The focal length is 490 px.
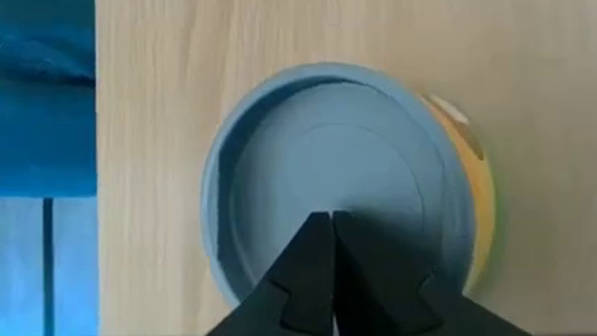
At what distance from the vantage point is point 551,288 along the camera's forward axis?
107 millimetres

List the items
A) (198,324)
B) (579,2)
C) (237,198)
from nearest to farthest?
(579,2), (237,198), (198,324)

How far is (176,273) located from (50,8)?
434 mm

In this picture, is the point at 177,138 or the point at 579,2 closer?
the point at 579,2

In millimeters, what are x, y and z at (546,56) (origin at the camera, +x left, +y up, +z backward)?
(-54, 24, -105)

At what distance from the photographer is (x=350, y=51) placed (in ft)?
0.429

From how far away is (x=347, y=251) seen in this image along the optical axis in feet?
0.285

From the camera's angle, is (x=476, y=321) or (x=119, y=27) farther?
(x=119, y=27)

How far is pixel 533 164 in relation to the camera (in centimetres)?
10.8

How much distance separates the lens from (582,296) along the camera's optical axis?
0.104 meters

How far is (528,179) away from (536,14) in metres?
0.036

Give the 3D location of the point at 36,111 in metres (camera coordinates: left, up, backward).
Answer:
(0.284, 0.061, -0.520)

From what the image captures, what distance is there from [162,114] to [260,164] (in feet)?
0.217

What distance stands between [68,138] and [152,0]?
0.436 m

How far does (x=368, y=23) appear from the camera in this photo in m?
0.127

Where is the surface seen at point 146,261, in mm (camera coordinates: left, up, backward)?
(57, -35, -181)

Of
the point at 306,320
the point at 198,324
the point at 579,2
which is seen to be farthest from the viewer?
the point at 198,324

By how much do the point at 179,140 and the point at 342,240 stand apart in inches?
3.78

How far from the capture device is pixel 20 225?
1579mm

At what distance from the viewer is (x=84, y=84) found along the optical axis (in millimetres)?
564

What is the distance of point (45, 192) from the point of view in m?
0.583

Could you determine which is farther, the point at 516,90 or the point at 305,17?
the point at 305,17
